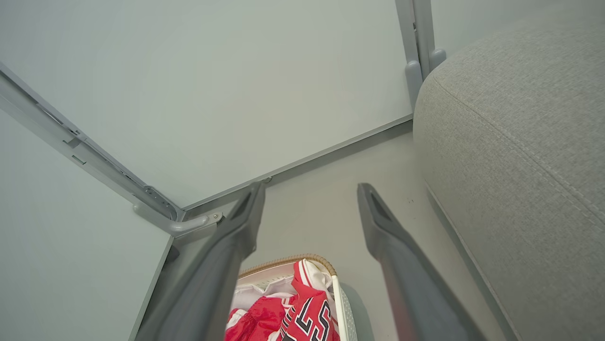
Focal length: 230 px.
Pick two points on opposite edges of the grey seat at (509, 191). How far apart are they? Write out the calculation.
Actual size ≈ 40.9 cm
Endpoints: (509, 27), (509, 323)
Apparent size = 323 - 27 = 296 px
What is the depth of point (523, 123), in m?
0.23
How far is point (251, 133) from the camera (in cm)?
73.3
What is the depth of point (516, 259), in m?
0.23
